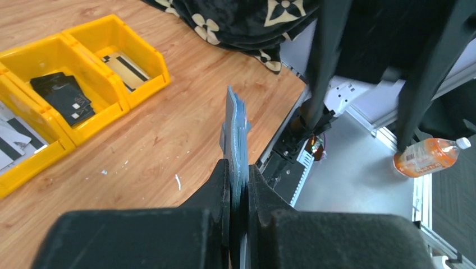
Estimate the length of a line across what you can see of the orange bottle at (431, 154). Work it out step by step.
Real span: about 10.5 cm
Edges: (427, 139), (437, 170)
Span in the image = sqrt((437 - 427)^2 + (170 - 139)^2) = 33 px
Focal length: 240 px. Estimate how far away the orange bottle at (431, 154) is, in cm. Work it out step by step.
Depth = focal length * real span / span in the image = 240 * 10.5 / 33 = 76.4 cm
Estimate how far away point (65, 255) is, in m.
0.030
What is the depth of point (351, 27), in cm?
17.9
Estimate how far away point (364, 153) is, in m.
0.795
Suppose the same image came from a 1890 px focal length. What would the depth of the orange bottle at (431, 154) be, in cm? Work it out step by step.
Depth = focal length * real span / span in the image = 1890 * 10.5 / 33 = 601.4 cm
